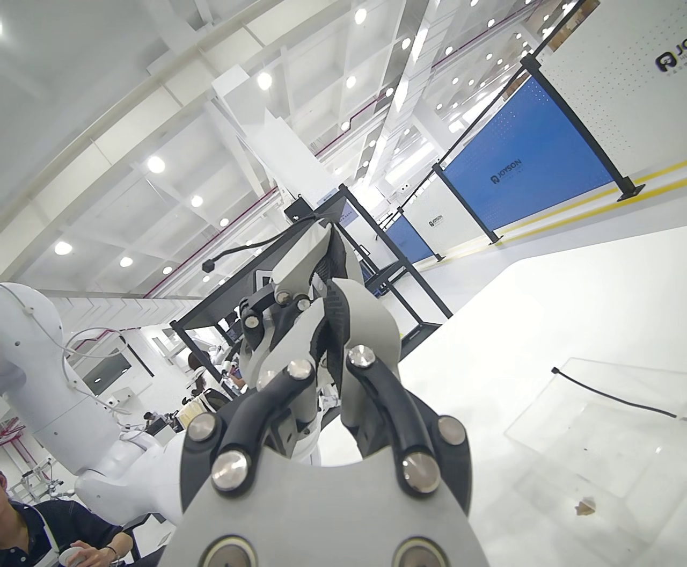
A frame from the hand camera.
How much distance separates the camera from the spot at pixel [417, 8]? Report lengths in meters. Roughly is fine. 3.14 meters from the camera.
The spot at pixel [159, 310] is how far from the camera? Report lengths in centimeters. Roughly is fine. That's 446 centimeters.
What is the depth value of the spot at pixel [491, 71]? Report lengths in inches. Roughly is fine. Roughly 185 inches.
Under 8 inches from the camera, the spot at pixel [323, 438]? No
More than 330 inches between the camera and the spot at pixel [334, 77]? No
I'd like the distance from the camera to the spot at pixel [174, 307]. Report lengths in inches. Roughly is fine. 186 inches from the camera.
